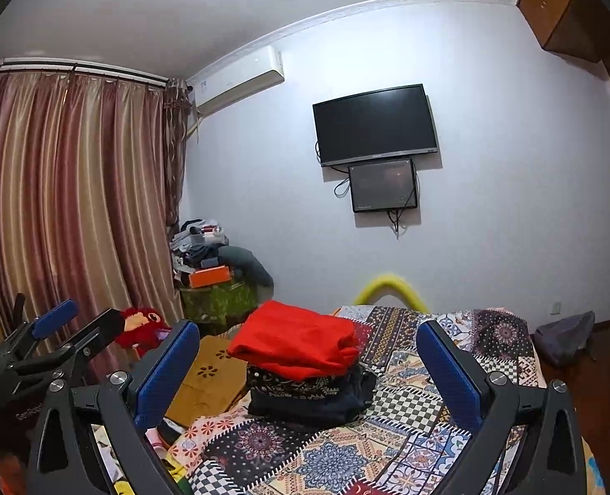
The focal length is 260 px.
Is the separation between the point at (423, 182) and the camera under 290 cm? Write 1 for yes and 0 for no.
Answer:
1
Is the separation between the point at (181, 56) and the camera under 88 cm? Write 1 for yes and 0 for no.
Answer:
0
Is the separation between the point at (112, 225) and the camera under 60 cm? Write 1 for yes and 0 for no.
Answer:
0
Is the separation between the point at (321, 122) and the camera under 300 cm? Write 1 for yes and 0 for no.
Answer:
1
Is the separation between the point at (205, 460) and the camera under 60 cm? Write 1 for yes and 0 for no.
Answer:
1
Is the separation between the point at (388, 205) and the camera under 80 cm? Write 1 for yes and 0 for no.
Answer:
0
